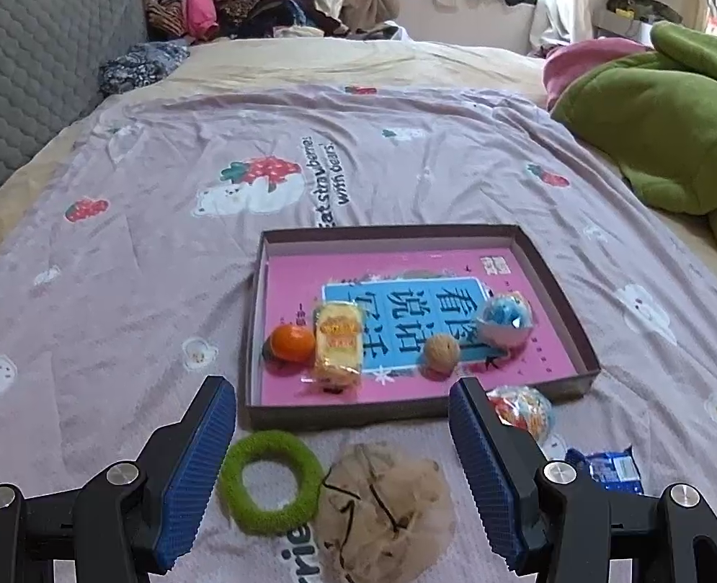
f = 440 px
If you stretched a string from the spot at (28, 385) straight to the tray near (561, 313), how long would it be (cm)? Return JSON.
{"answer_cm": 52.0}
If you stretched a string from the spot at (642, 434) straight to the spot at (504, 7), how long would it be (cm)? Return JSON.
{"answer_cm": 295.2}
If you stretched a string from the spot at (221, 264) straight to the spot at (99, 274), how long would it be (cm)? Return JSON.
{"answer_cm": 14.7}
If you stretched a string from the spot at (109, 31) straight to the spot at (192, 438), how long would it be (cm)? Return JSON.
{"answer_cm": 147.6}
What depth does the camera see the spot at (109, 31) at (cm)? Return JSON.
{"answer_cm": 105.4}
What's the depth of the spot at (99, 274) in this frame (cm)? Return JSON.
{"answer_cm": 44.2}
